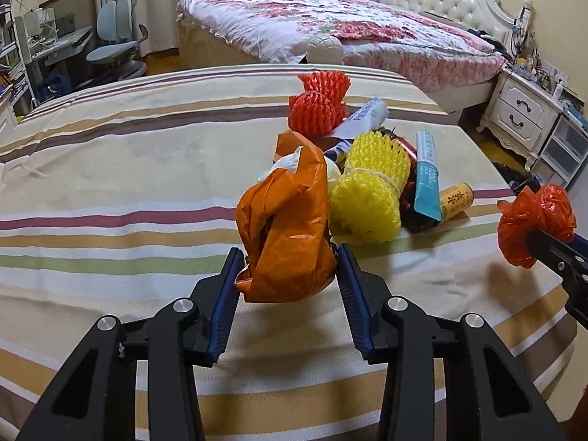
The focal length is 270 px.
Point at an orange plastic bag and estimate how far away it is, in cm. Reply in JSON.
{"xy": [282, 215], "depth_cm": 10.3}
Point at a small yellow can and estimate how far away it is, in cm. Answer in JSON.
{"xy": [458, 197], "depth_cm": 18.2}
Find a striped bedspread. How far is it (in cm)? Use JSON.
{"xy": [103, 207], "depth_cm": 18.1}
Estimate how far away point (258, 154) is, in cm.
23.7
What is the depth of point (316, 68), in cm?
41.0
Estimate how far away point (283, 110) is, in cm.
29.6
